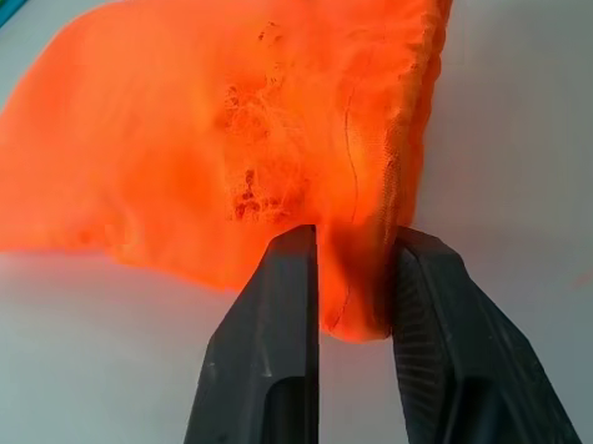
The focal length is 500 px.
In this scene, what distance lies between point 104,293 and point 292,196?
81 mm

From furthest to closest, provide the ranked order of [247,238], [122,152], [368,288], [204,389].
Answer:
1. [122,152]
2. [247,238]
3. [368,288]
4. [204,389]

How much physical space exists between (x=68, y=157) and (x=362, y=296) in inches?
5.38

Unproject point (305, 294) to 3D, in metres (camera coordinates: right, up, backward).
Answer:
(0.001, -0.010, -0.070)

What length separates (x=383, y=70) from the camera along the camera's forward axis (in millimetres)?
106

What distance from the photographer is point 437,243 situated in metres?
0.084

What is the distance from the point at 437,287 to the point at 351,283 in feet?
0.068

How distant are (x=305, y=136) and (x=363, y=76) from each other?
0.019 meters

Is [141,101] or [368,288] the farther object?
[141,101]

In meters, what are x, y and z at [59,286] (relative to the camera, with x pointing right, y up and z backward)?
(-0.082, -0.022, -0.171)

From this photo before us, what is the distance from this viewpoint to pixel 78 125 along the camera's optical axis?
185 mm

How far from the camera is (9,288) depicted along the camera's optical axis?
0.182 metres

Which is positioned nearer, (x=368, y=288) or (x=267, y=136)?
(x=368, y=288)

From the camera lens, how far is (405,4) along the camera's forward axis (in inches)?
4.75

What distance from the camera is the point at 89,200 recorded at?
162mm

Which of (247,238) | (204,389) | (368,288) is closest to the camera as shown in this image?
(204,389)

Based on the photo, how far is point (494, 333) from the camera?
0.217 feet

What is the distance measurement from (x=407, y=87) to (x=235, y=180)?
4.9cm

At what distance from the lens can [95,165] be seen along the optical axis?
16.7cm

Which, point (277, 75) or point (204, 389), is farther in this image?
point (277, 75)

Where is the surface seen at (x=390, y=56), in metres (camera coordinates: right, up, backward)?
(0.021, 0.037, -0.108)

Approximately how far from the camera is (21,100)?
0.207 meters

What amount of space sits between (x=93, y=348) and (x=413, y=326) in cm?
10.8
